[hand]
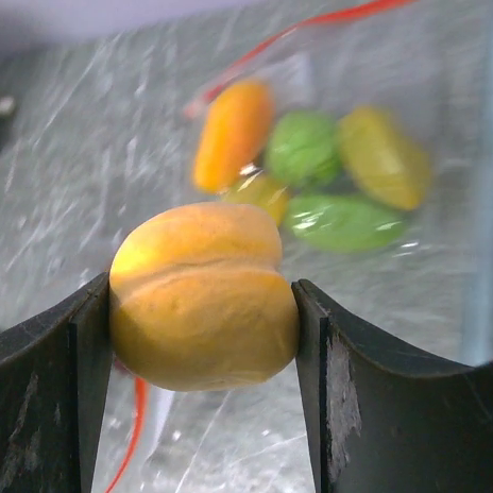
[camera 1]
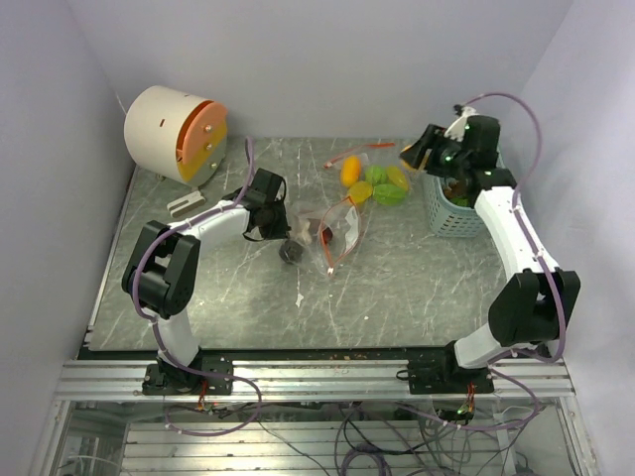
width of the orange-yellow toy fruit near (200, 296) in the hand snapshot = 5.5 centimetres
